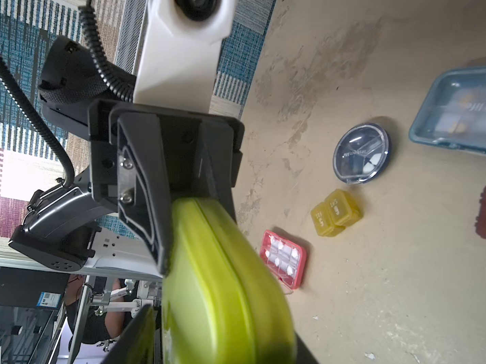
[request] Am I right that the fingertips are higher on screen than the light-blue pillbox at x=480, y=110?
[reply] no
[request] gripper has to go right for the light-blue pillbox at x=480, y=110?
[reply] yes
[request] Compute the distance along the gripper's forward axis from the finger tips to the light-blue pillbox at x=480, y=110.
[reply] 144 mm
